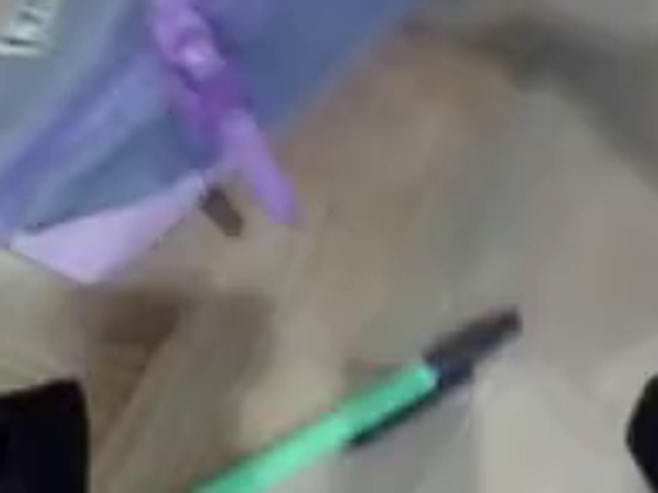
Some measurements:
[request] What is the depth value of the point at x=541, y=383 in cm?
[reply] 40.9 cm
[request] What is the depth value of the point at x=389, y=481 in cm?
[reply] 39.2 cm
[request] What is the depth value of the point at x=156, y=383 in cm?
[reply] 37.8 cm
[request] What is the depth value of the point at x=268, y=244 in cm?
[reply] 39.3 cm
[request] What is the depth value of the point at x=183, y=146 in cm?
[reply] 33.3 cm
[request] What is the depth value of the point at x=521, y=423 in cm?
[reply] 40.5 cm
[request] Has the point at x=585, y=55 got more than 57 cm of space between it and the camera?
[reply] no
